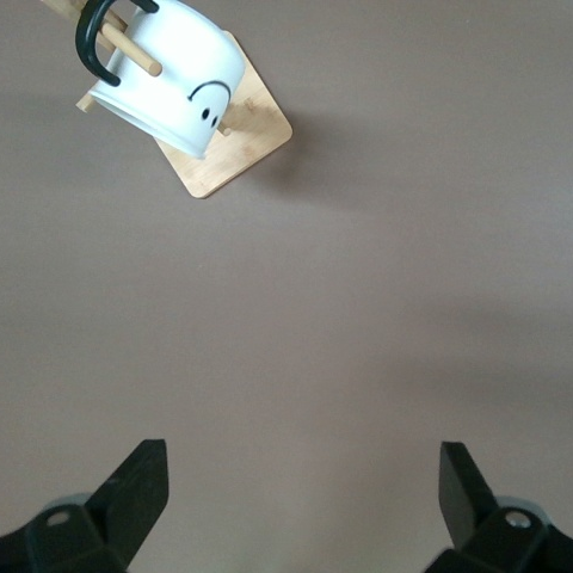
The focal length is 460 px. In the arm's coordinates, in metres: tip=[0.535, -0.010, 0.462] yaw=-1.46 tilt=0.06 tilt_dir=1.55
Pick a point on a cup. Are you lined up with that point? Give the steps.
Cup: pixel (177, 106)
Going straight down, the gripper lands at: (348, 310)
Gap right in the picture ~ -0.112 m
Gap up in the picture ~ 0.182 m
Picture right, in the arm's axes = (cos(yaw), sin(yaw)) = (cos(-1.46), sin(-1.46)) = (0.111, -0.994)
Picture up, in the arm's axes = (-sin(yaw), cos(yaw)) = (0.994, 0.111)
Move = gap right * picture right + gap up * picture up = -0.112 * (0.111, -0.994) + 0.182 * (0.994, 0.111) = (0.168, 0.132) m
Target = tip + move = (0.535, -0.010) + (0.168, 0.132) = (0.703, 0.122) m
Distance to move = sqrt(0.168**2 + 0.132**2) = 0.214 m
Lined up (within 0.02 m)? 0.214 >= 0.02, so no
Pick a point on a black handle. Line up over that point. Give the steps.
Black handle: pixel (86, 41)
Going straight down, the gripper lands at: (348, 310)
Gap right in the picture ~ -0.156 m
Gap up in the picture ~ 0.215 m
Picture right, in the arm's axes = (cos(yaw), sin(yaw)) = (cos(-1.46), sin(-1.46)) = (0.111, -0.994)
Picture up, in the arm's axes = (-sin(yaw), cos(yaw)) = (0.994, 0.111)
Move = gap right * picture right + gap up * picture up = -0.156 * (0.111, -0.994) + 0.215 * (0.994, 0.111) = (0.196, 0.179) m
Target = tip + move = (0.535, -0.010) + (0.196, 0.179) = (0.731, 0.169) m
Distance to move = sqrt(0.196**2 + 0.179**2) = 0.265 m
Lined up already (within 0.02 m)? 0.265 >= 0.02, so no
